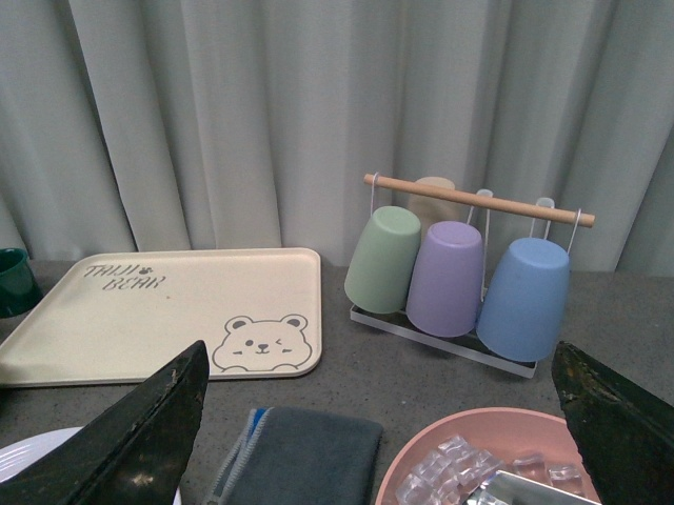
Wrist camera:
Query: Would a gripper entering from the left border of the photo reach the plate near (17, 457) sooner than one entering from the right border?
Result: Yes
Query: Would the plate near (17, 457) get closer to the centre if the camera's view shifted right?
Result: No
